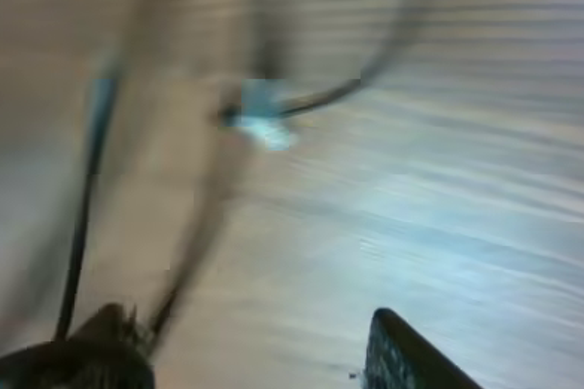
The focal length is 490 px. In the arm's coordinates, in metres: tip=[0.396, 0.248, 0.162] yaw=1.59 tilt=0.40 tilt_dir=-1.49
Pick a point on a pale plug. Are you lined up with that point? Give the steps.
Pale plug: at (262, 124)
Where the gripper would land: (398, 84)
Offset right in the image ≈ -0.073 m
Offset up in the image ≈ -0.034 m
Image right, in the arm's axes = (cos(yaw), sin(yaw)) = (cos(1.59), sin(1.59)) = (-0.019, 1.000)
Image up, in the arm's axes = (-sin(yaw), cos(yaw)) = (-1.000, -0.019)
Move = offset right × image right + offset up × image up = -0.073 × (-0.019, 1.000) + (-0.034) × (-1.000, -0.019) = (0.035, -0.072) m
New position = tip + move = (0.396, 0.248) + (0.035, -0.072) = (0.431, 0.176) m
Length of the move = √(0.035² + (-0.072)²) = 0.080 m
Lined up (within 0.02 m)? 0.080 ≥ 0.02, so no
